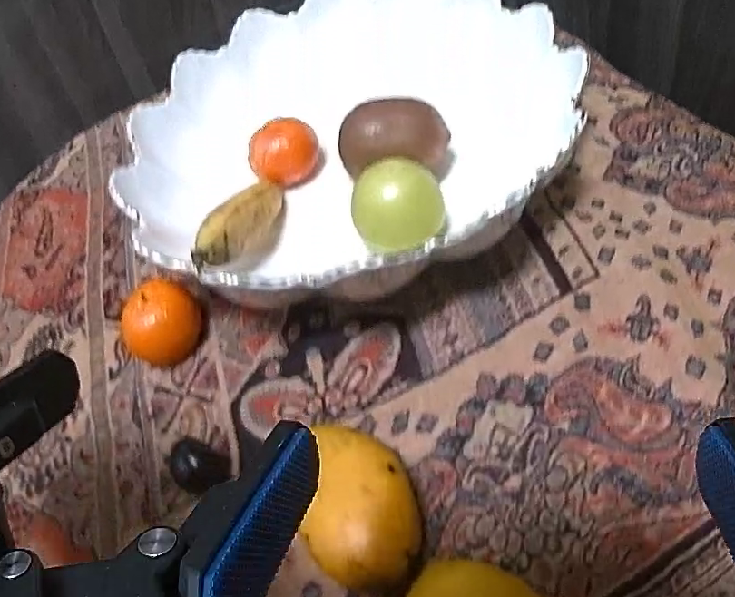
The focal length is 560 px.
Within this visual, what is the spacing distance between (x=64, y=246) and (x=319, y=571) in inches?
12.19

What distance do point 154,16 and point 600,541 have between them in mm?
554

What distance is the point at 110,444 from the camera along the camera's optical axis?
28.1cm

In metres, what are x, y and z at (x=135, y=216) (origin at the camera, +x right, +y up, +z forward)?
(-0.133, 0.043, 0.294)

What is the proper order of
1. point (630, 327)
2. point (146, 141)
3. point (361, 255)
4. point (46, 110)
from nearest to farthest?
point (630, 327) → point (361, 255) → point (146, 141) → point (46, 110)

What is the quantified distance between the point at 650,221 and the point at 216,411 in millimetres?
256

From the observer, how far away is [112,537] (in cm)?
24.9

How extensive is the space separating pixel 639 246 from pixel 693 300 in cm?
4.2

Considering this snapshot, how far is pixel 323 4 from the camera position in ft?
1.28

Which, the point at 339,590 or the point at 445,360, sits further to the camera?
the point at 445,360

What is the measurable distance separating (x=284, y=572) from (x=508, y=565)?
0.315 ft

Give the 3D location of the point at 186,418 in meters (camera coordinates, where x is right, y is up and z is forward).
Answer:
(-0.098, -0.063, 0.282)

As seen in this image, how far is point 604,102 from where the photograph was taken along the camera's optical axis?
333 mm

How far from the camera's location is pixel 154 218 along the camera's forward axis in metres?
0.30

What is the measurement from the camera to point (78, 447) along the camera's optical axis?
0.28 meters

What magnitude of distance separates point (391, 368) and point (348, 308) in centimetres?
4.5

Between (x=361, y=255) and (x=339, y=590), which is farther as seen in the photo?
(x=361, y=255)

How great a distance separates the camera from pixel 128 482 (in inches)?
10.51

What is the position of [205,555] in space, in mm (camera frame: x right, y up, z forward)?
(-27, -39, 77)

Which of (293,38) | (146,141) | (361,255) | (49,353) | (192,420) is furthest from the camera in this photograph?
(293,38)

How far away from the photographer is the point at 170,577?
75 mm

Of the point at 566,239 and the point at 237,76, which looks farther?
the point at 237,76

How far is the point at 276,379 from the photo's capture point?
11.14 inches
